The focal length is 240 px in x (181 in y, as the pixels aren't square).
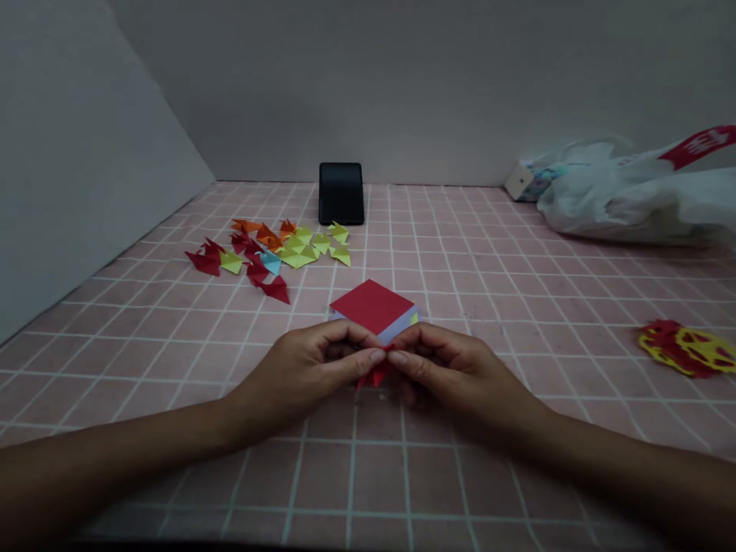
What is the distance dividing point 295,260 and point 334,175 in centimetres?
23.8

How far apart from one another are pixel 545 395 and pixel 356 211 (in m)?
0.397

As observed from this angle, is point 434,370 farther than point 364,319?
No

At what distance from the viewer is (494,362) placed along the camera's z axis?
0.167 meters

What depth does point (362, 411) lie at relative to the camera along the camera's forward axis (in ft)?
0.663

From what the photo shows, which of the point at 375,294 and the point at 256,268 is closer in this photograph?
the point at 375,294

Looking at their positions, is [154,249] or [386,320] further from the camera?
[154,249]

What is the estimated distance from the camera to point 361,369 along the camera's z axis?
17.1 cm

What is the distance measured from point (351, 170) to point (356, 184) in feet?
0.123

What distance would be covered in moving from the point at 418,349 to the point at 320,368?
8.8cm

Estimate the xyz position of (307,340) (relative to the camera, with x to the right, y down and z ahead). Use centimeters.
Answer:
(-4.4, 6.1, 16.8)

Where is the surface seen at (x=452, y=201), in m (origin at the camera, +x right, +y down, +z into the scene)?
(0.166, -0.195, 0.484)

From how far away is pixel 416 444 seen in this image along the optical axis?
0.185 meters

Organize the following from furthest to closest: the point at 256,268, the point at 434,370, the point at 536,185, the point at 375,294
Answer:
the point at 536,185, the point at 256,268, the point at 375,294, the point at 434,370

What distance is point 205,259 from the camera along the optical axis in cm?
32.2

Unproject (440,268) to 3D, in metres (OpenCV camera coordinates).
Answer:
(0.101, -0.013, 0.339)

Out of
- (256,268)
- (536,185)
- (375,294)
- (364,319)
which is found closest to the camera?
(364,319)

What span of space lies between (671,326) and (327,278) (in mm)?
409

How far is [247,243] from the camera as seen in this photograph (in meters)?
0.339

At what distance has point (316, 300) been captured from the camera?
0.291m

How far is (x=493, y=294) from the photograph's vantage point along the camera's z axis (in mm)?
307

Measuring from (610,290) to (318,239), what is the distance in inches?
16.22

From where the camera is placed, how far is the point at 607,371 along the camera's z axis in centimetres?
23.7
